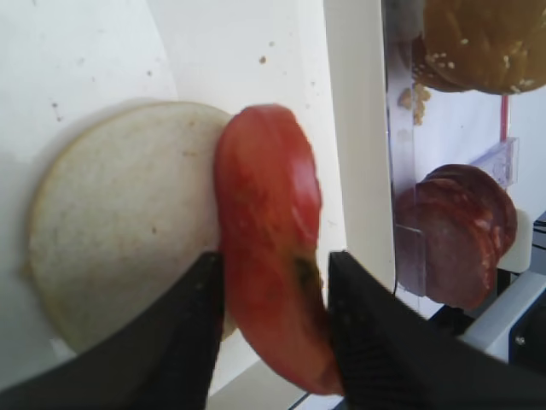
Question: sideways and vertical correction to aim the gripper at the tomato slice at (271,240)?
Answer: 0.002 metres left, 0.014 metres up

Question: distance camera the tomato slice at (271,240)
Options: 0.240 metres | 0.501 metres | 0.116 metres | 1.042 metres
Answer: 0.116 metres

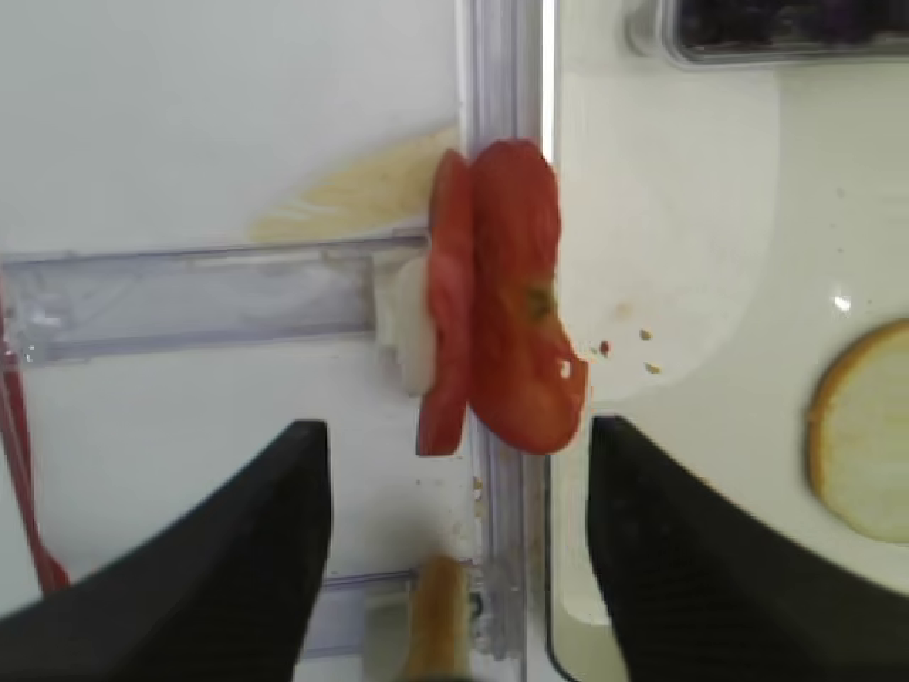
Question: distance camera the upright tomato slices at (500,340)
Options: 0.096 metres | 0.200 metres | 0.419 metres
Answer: 0.200 metres

